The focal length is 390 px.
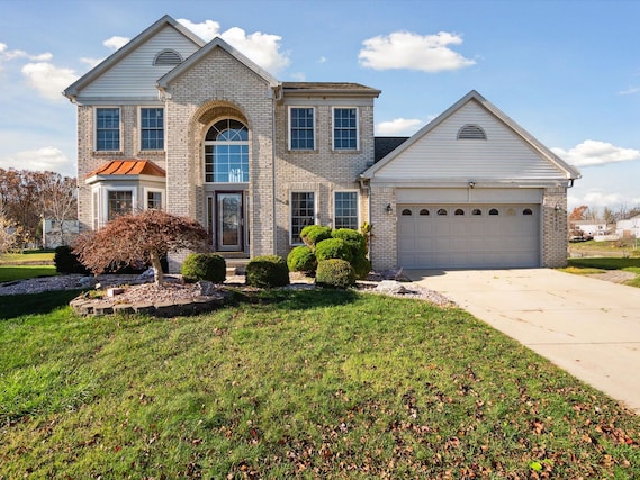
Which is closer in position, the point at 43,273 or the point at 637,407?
the point at 637,407

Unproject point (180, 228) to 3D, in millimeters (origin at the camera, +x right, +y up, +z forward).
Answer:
(-2699, 218, 7536)

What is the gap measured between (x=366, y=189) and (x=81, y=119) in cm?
1104

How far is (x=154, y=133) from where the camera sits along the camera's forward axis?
1470 centimetres

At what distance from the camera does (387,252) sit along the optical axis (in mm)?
14322

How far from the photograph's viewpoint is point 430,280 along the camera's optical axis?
12032mm

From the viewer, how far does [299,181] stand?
1464 centimetres

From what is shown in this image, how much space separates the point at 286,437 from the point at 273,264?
577cm

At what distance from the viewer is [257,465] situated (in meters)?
3.24

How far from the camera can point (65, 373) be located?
4783mm

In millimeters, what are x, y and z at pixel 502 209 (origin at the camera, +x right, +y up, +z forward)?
(6975, 1163, 15113)

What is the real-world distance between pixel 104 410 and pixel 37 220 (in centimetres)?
5537

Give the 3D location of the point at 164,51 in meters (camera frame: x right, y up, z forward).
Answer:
(-5.88, 7.16, 14.75)

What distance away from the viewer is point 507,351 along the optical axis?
546 cm

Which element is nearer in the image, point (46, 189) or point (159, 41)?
point (159, 41)

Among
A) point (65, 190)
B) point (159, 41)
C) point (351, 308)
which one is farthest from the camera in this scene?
point (65, 190)

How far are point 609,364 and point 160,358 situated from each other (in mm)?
5851

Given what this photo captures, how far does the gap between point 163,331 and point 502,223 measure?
43.3 ft

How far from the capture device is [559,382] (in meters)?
4.49

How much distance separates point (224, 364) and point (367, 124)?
12.0 metres

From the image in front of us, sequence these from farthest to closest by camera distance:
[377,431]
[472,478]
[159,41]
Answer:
1. [159,41]
2. [377,431]
3. [472,478]

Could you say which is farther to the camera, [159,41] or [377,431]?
[159,41]

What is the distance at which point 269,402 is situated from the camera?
13.4 ft
